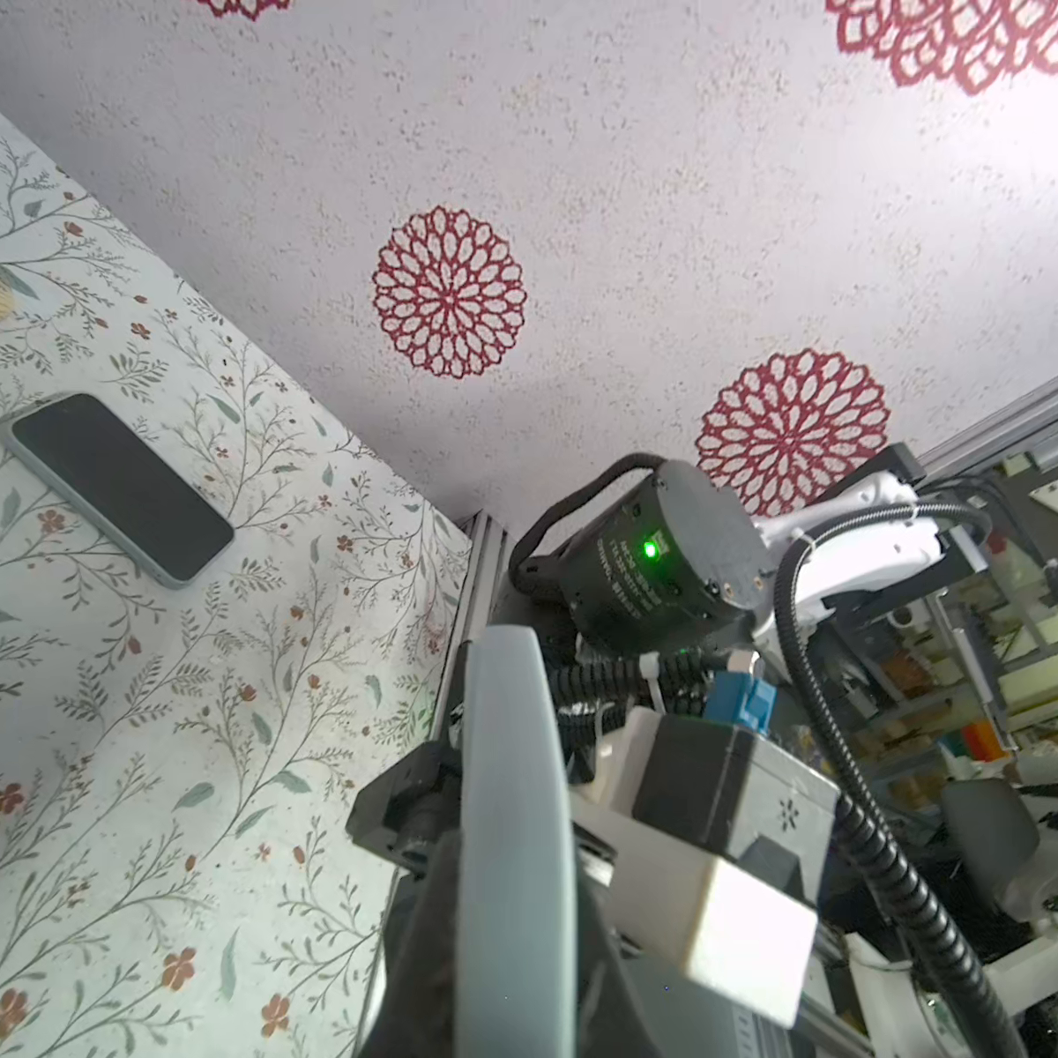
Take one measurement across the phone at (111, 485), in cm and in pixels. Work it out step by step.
Physical size ≈ 7.2 cm
Opposite edges: (83, 517), (148, 445)
Size in pixels = √((148 - 83)² + (517 - 445)²) = 97 px
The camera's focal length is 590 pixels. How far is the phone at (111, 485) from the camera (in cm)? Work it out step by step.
Depth = focal length · physical size / size in pixels = 590 · 7.2 / 97 = 43.8 cm
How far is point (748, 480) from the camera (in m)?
0.723
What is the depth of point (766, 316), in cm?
61.7
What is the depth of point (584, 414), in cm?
70.1
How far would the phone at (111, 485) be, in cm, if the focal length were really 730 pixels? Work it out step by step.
Depth = focal length · physical size / size in pixels = 730 · 7.2 / 97 = 54.2 cm
